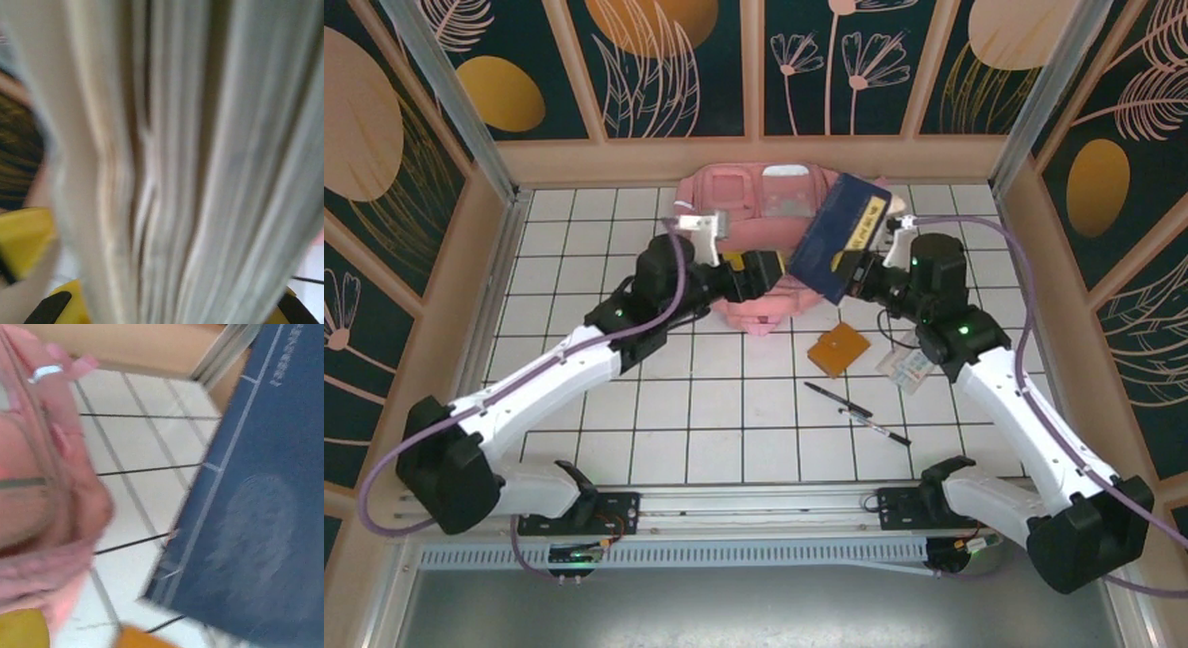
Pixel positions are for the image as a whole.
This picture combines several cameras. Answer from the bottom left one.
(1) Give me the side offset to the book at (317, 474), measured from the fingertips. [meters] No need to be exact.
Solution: 0.05 m right
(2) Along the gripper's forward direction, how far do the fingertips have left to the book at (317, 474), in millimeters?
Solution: around 101 mm
